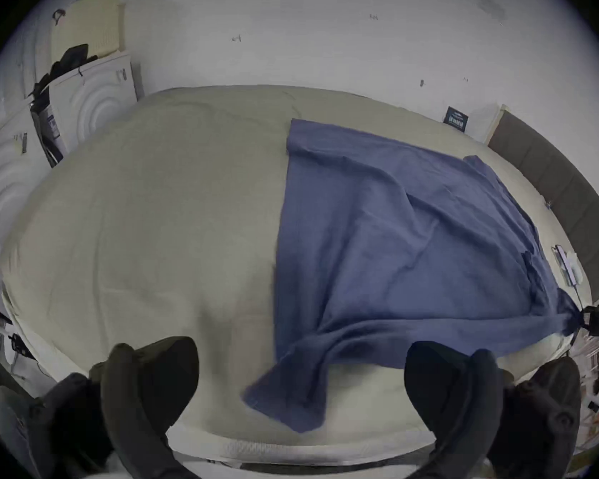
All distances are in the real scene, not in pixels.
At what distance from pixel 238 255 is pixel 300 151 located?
19.7 cm

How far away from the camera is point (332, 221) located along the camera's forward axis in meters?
0.21

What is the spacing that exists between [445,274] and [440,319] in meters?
0.06

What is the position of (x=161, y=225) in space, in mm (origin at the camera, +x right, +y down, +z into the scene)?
(-153, -17, 193)

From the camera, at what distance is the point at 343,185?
0.25 meters

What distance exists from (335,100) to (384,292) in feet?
2.36

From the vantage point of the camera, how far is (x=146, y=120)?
1.404ft

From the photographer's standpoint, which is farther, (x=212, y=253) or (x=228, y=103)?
(x=228, y=103)

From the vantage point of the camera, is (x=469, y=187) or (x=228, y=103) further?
(x=228, y=103)

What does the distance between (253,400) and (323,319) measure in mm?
79

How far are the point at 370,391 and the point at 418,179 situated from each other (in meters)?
0.32

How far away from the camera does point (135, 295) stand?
0.462 feet

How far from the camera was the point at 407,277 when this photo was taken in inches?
6.99

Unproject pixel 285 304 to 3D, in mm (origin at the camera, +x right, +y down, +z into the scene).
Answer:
(-11, 52, 155)

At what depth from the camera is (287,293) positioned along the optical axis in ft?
0.53

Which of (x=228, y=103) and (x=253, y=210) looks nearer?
(x=253, y=210)

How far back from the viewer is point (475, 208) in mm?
274

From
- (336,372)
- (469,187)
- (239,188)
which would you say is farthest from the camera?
(469,187)

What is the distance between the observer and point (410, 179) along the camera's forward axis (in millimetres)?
287

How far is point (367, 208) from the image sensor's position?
8.53 inches

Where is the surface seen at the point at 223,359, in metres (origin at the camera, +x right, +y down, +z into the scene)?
(-0.056, 0.086, 0.123)

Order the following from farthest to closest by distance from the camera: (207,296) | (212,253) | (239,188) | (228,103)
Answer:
(228,103)
(239,188)
(212,253)
(207,296)

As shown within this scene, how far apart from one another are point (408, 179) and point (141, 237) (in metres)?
0.38
